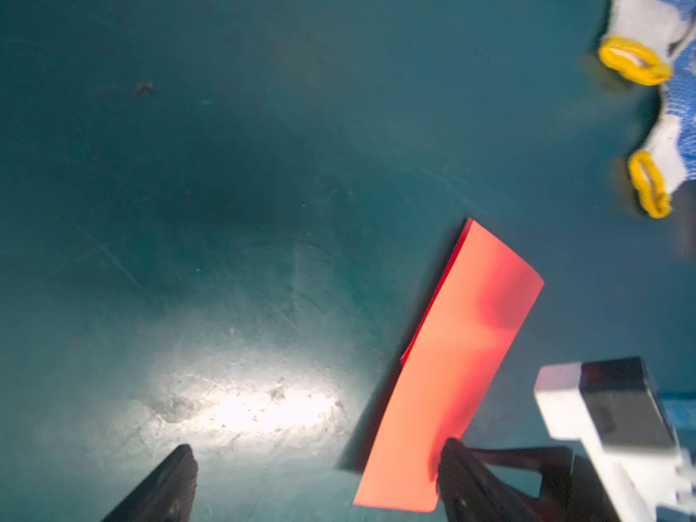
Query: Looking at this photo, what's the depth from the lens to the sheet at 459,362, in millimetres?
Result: ~238 mm.
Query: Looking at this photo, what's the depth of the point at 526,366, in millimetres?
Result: ~280 mm.
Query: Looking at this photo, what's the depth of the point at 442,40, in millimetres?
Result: ~196 mm.
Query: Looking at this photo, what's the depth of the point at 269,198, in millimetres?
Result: ~158 mm.
